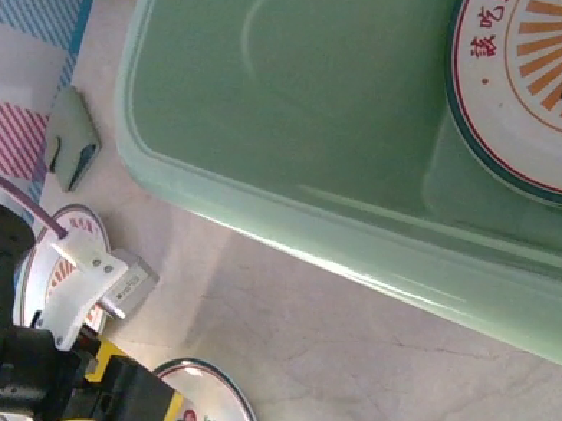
- Estimate depth: the point at (371,23).
- 288 mm
- Which one is more distant from the lens: the point at (466,321) or the point at (71,0)?
- The point at (71,0)
- What is the direct line distance between the point at (426,211) and the point at (466,321)?
- 225 mm
- Between the point at (235,359) and the point at (472,211), which is further from where the shot was taken?
- The point at (235,359)
